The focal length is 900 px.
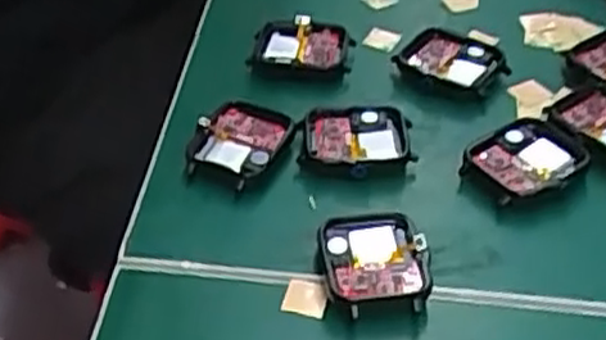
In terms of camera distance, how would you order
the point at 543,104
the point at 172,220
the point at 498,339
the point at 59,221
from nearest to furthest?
the point at 498,339, the point at 172,220, the point at 543,104, the point at 59,221

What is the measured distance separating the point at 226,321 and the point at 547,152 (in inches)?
5.97

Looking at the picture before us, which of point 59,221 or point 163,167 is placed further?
point 59,221

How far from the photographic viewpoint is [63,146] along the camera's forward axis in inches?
25.65

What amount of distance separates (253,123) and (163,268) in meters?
0.08

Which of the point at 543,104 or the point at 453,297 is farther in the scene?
the point at 543,104

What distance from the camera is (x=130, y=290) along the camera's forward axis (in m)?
0.34

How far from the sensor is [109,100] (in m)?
0.62

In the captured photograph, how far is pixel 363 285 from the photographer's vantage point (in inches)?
12.74

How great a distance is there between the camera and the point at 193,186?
37.1 centimetres

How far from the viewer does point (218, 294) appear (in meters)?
0.34

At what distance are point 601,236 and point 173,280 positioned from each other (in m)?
0.17

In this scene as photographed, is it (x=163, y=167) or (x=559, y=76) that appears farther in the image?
(x=559, y=76)

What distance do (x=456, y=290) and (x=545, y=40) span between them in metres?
0.17

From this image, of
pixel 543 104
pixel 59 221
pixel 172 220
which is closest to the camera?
pixel 172 220

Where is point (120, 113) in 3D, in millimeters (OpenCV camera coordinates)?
(-127, -39, 616)

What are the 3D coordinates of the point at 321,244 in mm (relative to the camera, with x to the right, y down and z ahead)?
(7, 28, 339)

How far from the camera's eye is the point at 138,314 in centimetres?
32.6

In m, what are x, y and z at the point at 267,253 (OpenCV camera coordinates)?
(-0.014, 0.032, 0.349)

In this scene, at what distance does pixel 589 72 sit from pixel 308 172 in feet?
0.46

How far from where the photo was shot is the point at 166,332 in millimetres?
322

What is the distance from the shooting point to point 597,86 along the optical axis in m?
0.41

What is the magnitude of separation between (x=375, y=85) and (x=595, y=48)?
10.1 centimetres
